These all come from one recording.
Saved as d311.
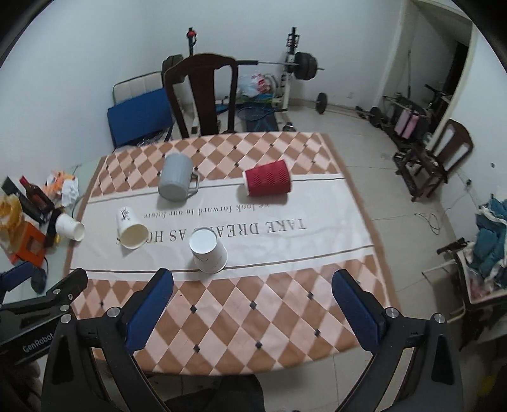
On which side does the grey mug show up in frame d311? Left.
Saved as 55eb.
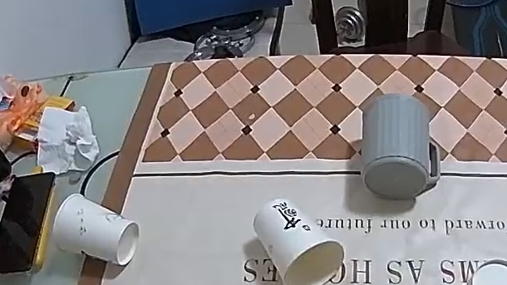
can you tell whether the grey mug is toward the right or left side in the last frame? Right.
